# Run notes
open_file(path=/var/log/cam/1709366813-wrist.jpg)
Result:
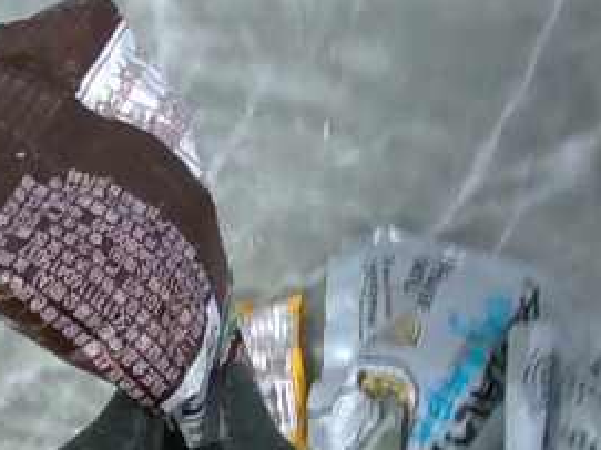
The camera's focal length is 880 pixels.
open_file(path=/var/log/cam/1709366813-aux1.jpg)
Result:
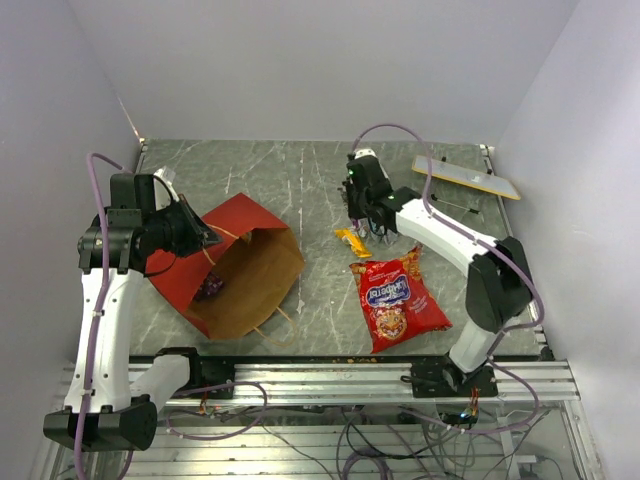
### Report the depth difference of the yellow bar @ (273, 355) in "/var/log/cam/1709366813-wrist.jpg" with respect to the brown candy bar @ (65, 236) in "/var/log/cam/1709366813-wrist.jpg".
6.6 inches.

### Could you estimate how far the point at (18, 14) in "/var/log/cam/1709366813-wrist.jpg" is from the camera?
11.9 inches.

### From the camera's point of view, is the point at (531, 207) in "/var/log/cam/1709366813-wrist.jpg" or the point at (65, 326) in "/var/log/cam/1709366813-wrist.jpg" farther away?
The point at (531, 207) in "/var/log/cam/1709366813-wrist.jpg".

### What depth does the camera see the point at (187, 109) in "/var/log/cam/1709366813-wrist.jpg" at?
11.9 inches.

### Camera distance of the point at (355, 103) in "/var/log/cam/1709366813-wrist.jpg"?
12.0 inches.

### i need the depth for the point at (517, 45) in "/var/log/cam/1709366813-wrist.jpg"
12.2 inches.

